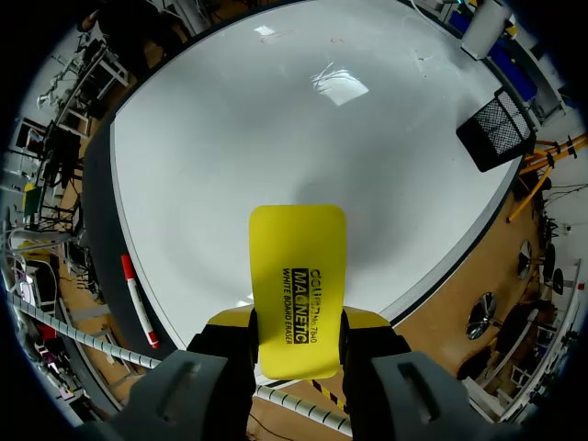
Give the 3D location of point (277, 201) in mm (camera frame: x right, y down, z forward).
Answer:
(-22, -23, 189)

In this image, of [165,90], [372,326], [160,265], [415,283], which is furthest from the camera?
[165,90]

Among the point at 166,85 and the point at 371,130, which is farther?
the point at 166,85

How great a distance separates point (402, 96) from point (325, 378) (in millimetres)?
309

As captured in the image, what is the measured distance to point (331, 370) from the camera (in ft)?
0.31

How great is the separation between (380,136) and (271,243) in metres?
0.17

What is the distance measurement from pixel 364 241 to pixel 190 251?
18.5cm

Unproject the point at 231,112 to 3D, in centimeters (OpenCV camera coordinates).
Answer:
(-8.4, -14.1, 20.3)

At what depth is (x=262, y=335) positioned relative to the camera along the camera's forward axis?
9.6 centimetres

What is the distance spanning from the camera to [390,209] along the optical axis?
180 millimetres

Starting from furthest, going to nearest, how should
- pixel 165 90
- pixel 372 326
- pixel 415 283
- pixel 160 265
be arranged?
1. pixel 165 90
2. pixel 160 265
3. pixel 415 283
4. pixel 372 326

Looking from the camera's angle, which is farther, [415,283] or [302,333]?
[415,283]

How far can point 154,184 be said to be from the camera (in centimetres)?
20.5

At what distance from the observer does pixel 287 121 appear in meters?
0.20

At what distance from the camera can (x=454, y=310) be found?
865 millimetres

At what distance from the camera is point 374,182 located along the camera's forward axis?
0.600 feet

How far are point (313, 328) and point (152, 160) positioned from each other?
29.1cm

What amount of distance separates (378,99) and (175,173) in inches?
10.60

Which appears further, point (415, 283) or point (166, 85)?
point (166, 85)

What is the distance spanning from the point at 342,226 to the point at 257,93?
0.21 meters

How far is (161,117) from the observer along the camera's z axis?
217mm

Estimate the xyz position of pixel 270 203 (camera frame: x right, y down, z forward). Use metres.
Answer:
(-0.028, -0.021, 0.189)

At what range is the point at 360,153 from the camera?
186 mm
